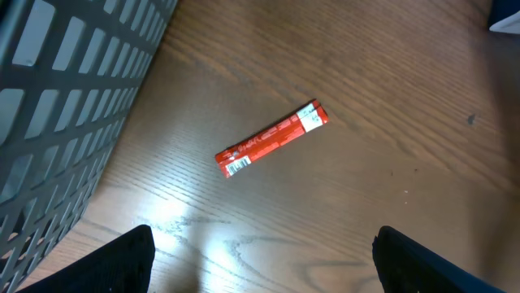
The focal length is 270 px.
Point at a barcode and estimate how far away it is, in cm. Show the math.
Pixel: (242, 162)
Opposite edges: (227, 171), (249, 158)
Apparent size = √((249 − 227)² + (171 − 158)²) = 26 px
Actual size ≈ 3.4 cm
Distance = focal length × actual size ÷ apparent size = 270 × 3.4 ÷ 26 = 35.3 cm
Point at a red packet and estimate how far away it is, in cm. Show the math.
Pixel: (309, 117)
Opposite edges: (219, 167), (323, 109)
Apparent size = √((323 − 219)² + (167 − 109)²) = 119 px
Actual size ≈ 15.9 cm
Distance = focal length × actual size ÷ apparent size = 270 × 15.9 ÷ 119 = 36.1 cm
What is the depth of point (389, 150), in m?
0.383
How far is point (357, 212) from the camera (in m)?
0.395
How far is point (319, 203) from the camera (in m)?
0.386
